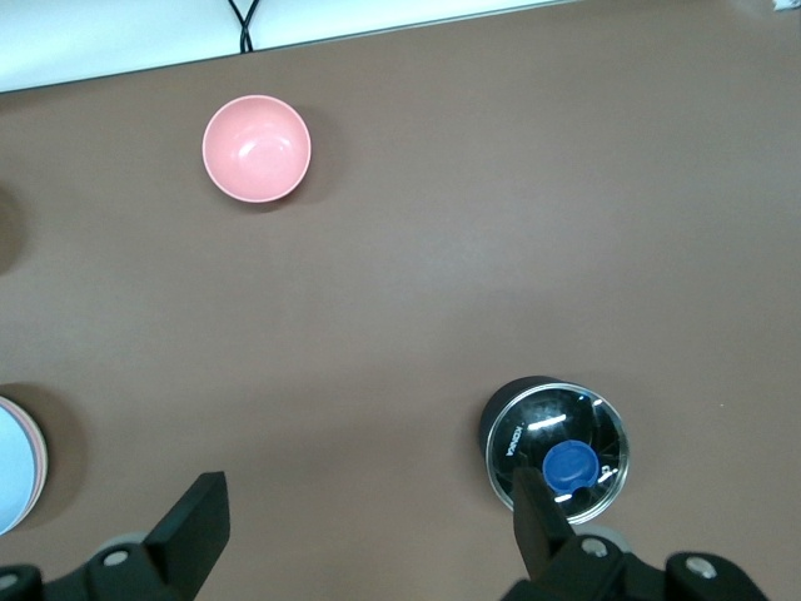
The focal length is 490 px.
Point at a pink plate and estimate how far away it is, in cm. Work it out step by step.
Pixel: (257, 143)
Opposite edges: (203, 148), (311, 148)
Span in the image = 311 - 203 = 108 px
True span ≈ 13.7 cm
Distance from the camera = focal length × true span / span in the image = 490 × 13.7 / 108 = 62.2 cm
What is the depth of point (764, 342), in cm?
65.5
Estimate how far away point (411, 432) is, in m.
0.655
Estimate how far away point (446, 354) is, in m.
0.655
